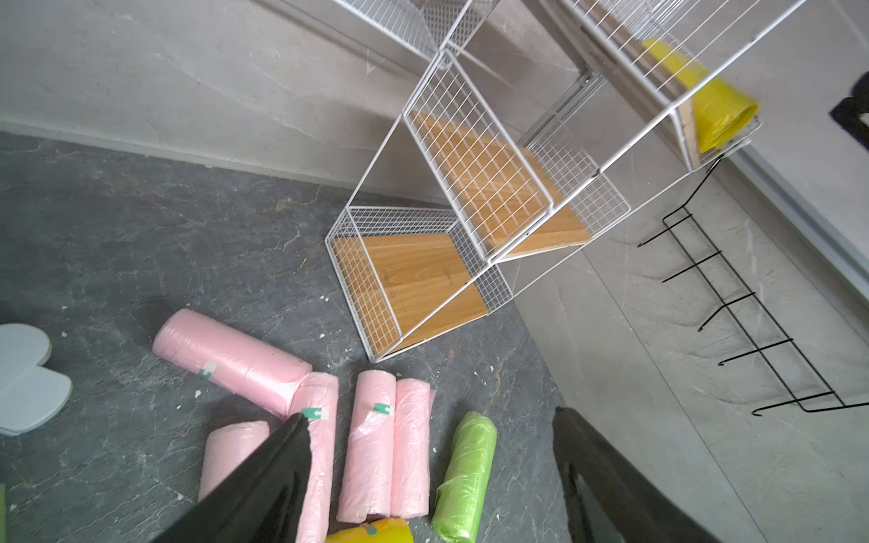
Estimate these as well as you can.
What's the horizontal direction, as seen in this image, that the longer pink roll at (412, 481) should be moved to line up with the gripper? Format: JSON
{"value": "right"}
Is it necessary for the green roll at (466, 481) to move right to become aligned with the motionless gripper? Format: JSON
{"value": false}
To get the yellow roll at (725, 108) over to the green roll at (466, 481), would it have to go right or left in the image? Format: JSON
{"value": "left"}
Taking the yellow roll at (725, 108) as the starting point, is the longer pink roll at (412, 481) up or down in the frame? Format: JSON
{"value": "down"}
